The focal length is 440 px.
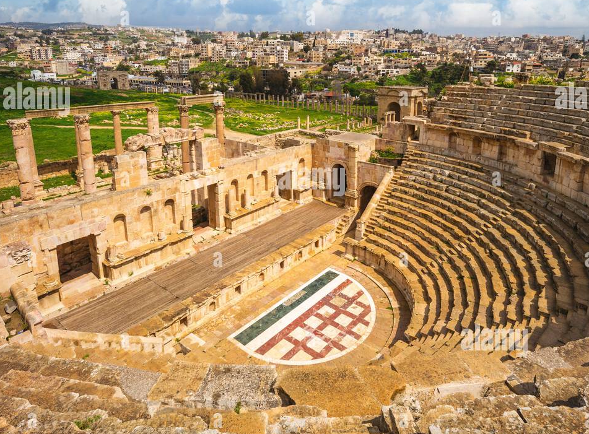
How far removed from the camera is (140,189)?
17267mm

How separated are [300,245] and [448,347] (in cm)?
953

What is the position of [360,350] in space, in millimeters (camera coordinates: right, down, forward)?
(2211, 4453, 14598)

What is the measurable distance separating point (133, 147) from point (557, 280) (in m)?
27.8

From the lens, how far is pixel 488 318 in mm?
12361

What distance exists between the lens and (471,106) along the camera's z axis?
75.5 ft

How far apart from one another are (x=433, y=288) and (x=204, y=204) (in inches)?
495

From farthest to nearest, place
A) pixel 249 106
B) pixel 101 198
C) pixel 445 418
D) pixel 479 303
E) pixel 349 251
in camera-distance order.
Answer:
1. pixel 249 106
2. pixel 349 251
3. pixel 101 198
4. pixel 479 303
5. pixel 445 418

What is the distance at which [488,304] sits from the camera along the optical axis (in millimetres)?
12931

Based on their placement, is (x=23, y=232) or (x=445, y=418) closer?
(x=445, y=418)

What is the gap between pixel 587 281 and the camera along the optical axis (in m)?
11.5

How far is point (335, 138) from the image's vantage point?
25.0 metres

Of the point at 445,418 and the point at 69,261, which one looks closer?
the point at 445,418

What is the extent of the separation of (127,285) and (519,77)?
2303cm

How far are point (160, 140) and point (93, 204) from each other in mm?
14866

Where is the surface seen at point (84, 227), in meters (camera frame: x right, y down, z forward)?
(-7.39, 0.37, 15.70)

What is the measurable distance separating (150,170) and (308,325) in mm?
18701

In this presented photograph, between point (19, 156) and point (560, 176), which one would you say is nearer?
point (560, 176)

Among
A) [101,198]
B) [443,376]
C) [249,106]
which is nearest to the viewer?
[443,376]

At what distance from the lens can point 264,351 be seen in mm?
14593

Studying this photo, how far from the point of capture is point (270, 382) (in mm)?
8652

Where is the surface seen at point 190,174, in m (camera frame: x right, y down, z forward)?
(-4.57, -1.89, 19.38)

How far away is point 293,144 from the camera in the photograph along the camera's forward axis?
27.2m
